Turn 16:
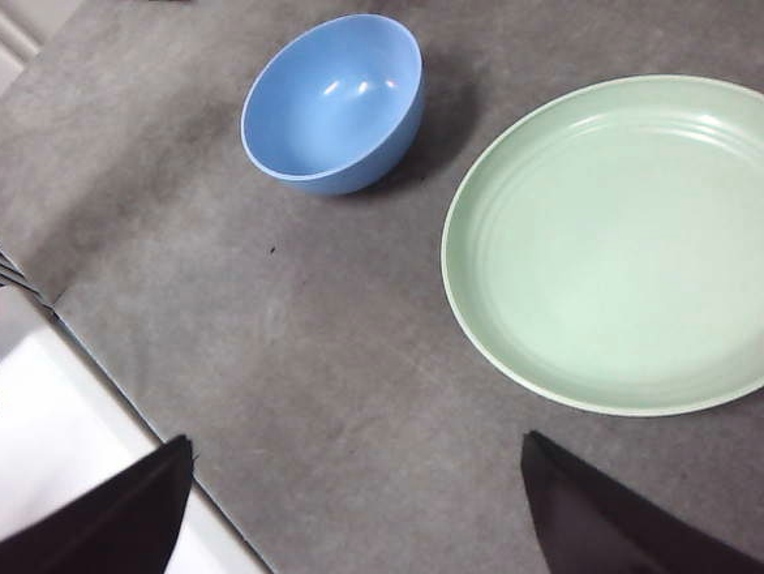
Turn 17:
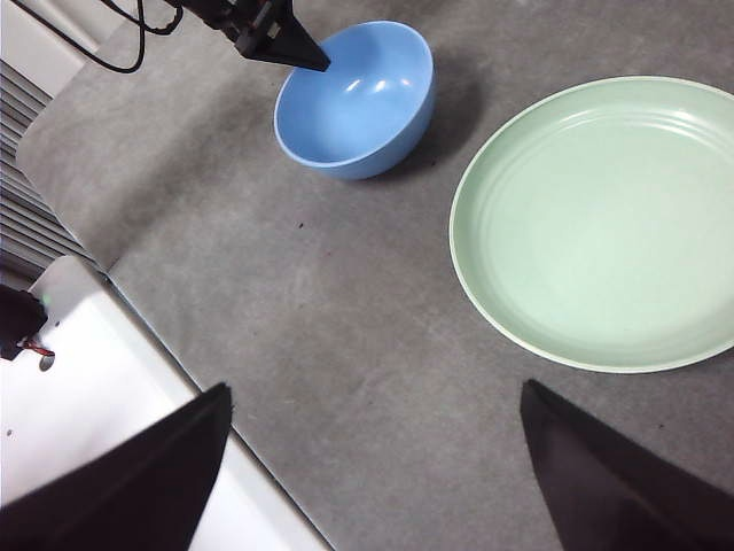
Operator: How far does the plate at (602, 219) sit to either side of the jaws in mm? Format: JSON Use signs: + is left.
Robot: {"left_mm": -146}
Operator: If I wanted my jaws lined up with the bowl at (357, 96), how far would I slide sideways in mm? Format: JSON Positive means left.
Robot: {"left_mm": 17}
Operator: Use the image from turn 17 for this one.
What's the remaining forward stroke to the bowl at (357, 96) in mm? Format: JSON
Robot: {"result_mm": 380}
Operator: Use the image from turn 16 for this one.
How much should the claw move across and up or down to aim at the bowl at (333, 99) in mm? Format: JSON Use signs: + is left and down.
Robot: {"left_mm": 19, "down_mm": -60}
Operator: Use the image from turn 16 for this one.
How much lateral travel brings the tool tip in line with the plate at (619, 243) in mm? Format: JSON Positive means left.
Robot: {"left_mm": -148}
